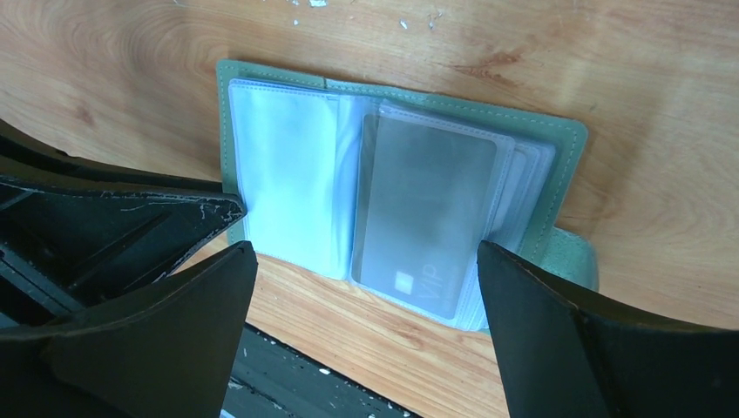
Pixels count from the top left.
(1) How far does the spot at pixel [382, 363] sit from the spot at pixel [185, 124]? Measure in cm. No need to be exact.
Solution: 18
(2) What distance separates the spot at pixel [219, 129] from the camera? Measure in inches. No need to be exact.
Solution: 8
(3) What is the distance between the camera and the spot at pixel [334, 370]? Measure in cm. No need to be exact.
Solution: 25
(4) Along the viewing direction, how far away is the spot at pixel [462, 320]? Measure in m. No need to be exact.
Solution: 0.17
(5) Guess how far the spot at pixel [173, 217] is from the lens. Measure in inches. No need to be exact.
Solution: 7
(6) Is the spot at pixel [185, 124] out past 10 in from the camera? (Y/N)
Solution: N.
